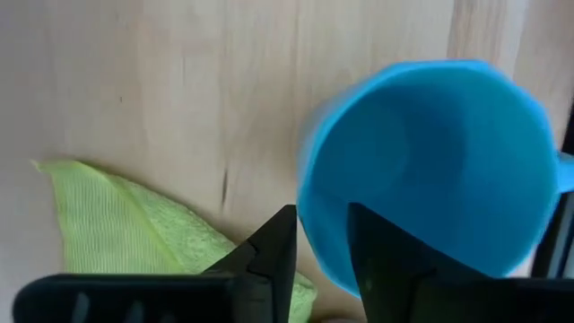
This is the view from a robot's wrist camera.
Taken left-right from the claw, the cloth at (x=134, y=223) is located 106 mm left.
The alignment correction needed for the bright light-blue mug at (x=430, y=170) in the tool frame is 61 mm right and 3 mm up.
Ignoring sideways offset, the bright light-blue mug at (x=430, y=170) is ahead of the fingertips along the gripper's pointing direction by 40 mm.
Moving straight along its axis, the tool tip reaches the level of the cloth at (x=134, y=223) after 58 mm.
In my own camera frame, to point at the cloth at (x=134, y=223) I have to go down.
